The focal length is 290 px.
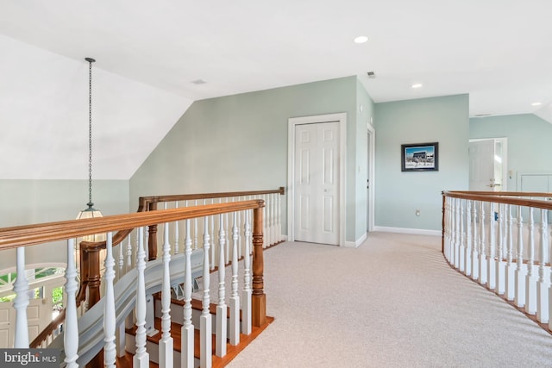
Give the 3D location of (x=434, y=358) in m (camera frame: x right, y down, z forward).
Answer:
(0.90, 0.99, 1.62)

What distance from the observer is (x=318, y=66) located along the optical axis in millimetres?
3822

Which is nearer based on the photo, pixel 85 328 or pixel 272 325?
pixel 85 328

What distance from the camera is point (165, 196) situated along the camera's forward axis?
296 cm

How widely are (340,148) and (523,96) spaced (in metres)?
3.81

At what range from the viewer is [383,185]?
556 cm

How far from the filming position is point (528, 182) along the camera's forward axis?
21.1ft

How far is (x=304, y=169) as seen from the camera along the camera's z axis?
4562mm

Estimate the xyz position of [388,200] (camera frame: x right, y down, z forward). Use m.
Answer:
(2.17, 0.32, 5.52)

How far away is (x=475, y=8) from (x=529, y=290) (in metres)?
2.38

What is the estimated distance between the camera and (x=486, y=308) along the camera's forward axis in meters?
2.21

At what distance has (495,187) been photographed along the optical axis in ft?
21.5

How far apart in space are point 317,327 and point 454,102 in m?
4.80

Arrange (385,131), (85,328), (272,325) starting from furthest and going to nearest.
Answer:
(385,131), (272,325), (85,328)

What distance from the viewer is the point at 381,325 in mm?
1987

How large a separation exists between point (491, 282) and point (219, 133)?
441cm

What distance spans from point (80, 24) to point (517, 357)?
14.3ft

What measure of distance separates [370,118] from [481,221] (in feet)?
9.54

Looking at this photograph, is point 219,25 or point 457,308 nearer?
point 457,308

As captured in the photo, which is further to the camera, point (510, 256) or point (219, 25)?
point (219, 25)

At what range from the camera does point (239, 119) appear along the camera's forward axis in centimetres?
507

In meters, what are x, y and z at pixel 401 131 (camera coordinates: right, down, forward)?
(2.36, -0.99, 5.38)

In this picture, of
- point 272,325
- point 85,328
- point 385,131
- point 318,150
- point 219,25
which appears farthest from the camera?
point 385,131
